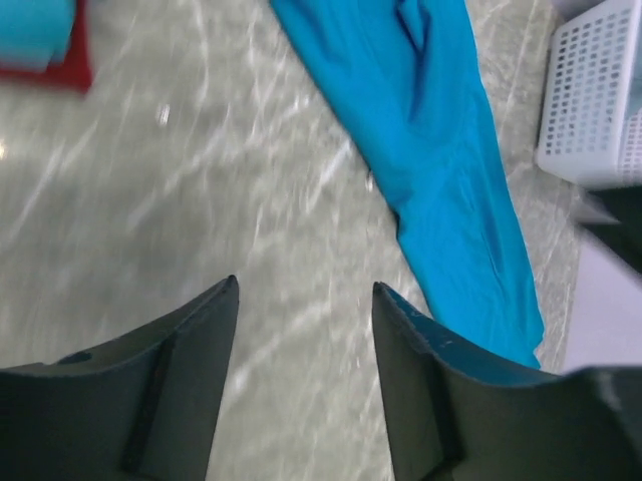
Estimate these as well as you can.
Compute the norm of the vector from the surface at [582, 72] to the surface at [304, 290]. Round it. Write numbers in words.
forty-six centimetres
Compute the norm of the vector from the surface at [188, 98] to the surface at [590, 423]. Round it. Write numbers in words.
twenty-four centimetres
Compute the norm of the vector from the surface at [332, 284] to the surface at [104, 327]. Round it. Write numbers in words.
seventeen centimetres
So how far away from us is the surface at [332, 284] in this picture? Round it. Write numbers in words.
thirty-two centimetres
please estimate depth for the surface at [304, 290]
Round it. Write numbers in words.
thirty centimetres
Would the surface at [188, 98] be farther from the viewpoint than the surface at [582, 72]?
no
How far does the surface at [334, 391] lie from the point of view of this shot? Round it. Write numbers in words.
thirty-four centimetres
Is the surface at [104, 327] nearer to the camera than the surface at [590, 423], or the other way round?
the surface at [590, 423]
